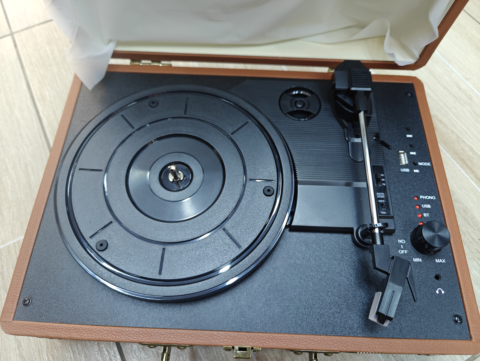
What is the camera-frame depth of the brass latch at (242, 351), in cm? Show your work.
Edge pixels: (223, 349), (261, 349)
True span parallel to the image plane ≈ 2.8 cm
Apparent span = 261 − 223 = 38 px
Focal length ≈ 330 px
Distance from the camera = focal length × true span / apparent span = 330 × 2.8 / 38 = 24.3 cm
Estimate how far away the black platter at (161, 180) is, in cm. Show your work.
Edge pixels: (55, 193), (293, 193)
True span parallel to the image plane ≈ 20.3 cm
Apparent span = 293 − 55 = 238 px
Distance from the camera = focal length × true span / apparent span = 330 × 20.3 / 238 = 28.1 cm
